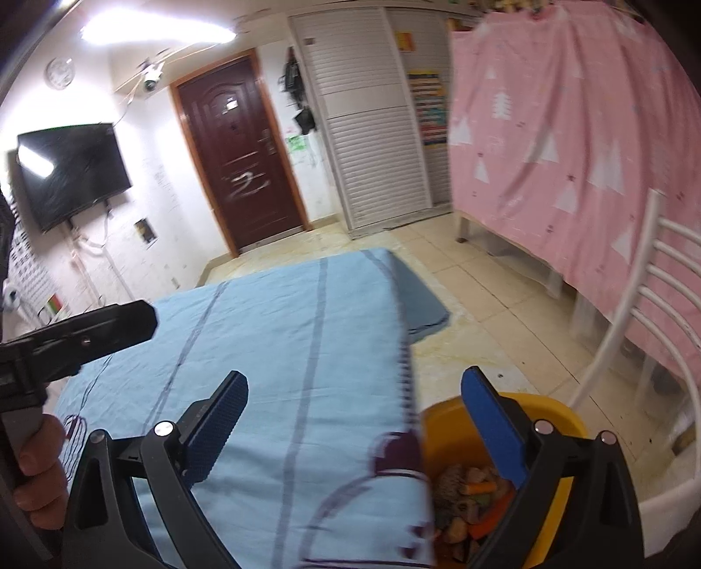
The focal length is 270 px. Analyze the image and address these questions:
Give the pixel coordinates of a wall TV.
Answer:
(70, 171)

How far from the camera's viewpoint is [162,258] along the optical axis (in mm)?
1710

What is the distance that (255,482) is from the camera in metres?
0.14

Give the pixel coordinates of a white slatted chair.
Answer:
[657, 307]

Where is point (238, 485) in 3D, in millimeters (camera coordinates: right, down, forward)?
(-75, 124, 135)

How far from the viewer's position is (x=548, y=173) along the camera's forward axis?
2.878ft

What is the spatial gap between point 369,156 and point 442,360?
1.61 meters

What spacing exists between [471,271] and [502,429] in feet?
5.29

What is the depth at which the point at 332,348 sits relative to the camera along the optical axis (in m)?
0.23

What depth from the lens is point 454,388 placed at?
3.151ft

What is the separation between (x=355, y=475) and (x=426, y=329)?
0.34 metres

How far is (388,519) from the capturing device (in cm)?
10.8

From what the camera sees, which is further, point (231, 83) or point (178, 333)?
point (231, 83)

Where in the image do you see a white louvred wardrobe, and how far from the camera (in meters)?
(373, 131), 1.788 meters

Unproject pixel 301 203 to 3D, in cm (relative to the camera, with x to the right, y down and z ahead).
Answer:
(-50.5, -94.4, 253.6)

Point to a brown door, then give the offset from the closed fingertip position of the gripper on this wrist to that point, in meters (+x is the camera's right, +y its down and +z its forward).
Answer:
[237, 153], offset (-1.108, -1.429, 2.019)

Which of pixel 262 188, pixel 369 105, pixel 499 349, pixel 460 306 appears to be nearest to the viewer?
pixel 499 349

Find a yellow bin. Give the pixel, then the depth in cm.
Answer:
(443,429), 27.1 cm

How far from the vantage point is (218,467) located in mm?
146

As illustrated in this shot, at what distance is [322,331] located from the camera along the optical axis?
248 millimetres

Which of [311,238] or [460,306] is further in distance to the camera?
[311,238]

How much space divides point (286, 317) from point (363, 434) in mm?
160
